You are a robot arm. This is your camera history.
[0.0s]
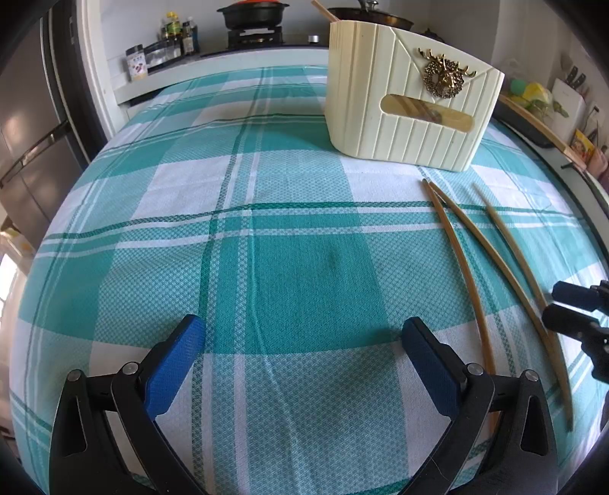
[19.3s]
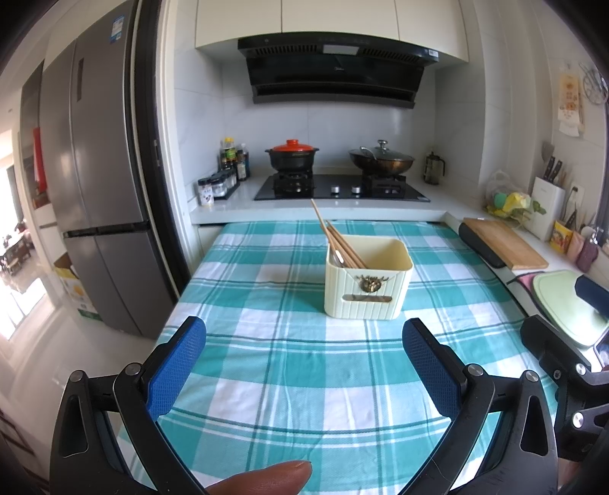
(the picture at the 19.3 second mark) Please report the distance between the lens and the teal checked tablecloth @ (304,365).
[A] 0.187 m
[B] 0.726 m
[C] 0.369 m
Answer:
[C] 0.369 m
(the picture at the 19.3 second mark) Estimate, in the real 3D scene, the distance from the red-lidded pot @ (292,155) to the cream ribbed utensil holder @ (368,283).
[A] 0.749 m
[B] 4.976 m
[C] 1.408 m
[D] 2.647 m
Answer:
[A] 0.749 m
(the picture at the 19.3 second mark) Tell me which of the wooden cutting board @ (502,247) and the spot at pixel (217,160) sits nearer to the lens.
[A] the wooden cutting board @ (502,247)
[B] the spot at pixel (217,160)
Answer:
[A] the wooden cutting board @ (502,247)
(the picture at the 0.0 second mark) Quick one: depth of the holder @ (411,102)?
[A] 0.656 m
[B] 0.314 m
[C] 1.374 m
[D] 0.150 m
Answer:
[D] 0.150 m
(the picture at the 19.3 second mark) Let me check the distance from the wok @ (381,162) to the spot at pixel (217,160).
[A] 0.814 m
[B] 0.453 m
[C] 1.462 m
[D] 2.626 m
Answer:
[A] 0.814 m
